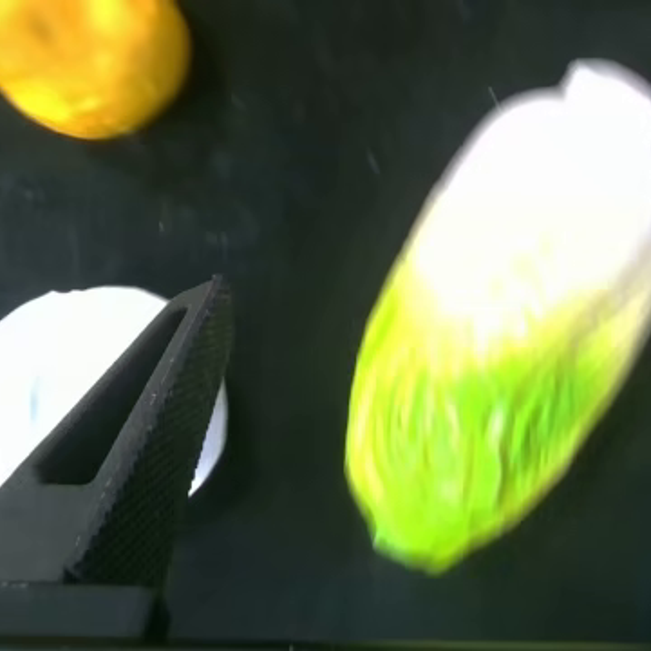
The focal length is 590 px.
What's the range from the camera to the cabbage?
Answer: 17.7 centimetres.
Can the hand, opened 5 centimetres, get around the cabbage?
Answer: No.
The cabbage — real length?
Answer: 17.3 centimetres.
